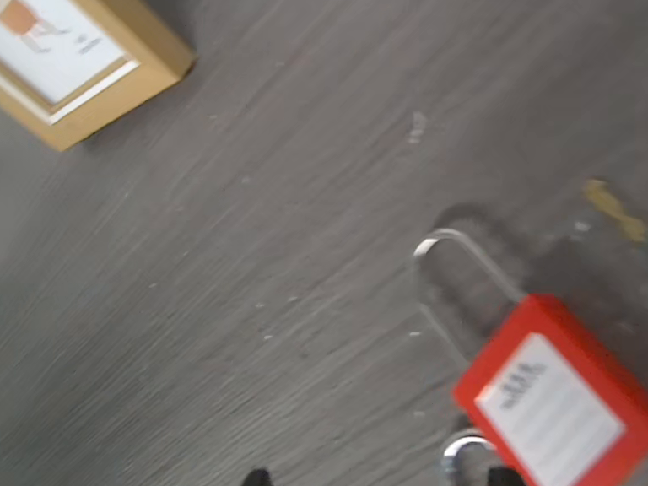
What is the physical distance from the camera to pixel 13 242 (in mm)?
476

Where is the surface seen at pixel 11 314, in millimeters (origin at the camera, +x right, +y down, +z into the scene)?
(-231, 46, 462)

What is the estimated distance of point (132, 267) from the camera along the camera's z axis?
34.7 centimetres

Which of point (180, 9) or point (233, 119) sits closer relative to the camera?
point (233, 119)

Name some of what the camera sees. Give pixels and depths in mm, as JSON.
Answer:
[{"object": "red padlock", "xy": [560, 414], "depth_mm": 148}]

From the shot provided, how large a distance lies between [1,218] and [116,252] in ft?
0.646

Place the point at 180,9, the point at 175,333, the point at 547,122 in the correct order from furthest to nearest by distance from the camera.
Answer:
the point at 180,9, the point at 175,333, the point at 547,122

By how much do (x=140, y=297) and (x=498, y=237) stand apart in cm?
22.2

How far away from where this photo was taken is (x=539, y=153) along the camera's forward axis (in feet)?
0.582

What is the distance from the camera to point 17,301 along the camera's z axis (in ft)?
1.494

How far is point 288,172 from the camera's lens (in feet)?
0.857

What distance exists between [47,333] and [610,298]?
1.217ft

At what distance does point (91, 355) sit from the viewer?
0.369 meters

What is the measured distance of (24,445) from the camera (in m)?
0.420

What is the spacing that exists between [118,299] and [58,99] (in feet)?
0.423

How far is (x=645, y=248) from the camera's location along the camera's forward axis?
153mm

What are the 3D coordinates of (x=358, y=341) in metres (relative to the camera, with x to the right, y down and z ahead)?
(0.014, 0.035, 0.225)

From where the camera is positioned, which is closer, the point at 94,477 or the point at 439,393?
the point at 439,393
